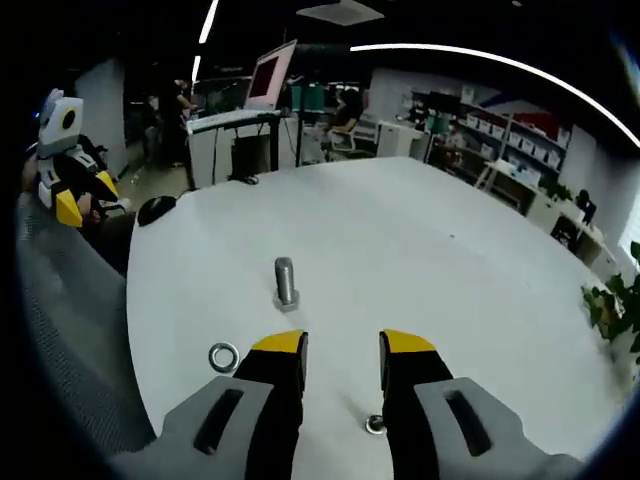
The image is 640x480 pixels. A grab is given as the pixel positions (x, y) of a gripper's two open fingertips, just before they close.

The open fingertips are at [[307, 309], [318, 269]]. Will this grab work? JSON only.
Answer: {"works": false, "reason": "misses"}

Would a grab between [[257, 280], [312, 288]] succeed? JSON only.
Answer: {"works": true}

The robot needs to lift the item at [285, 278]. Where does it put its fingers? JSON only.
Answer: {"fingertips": [[272, 299], [296, 267]]}

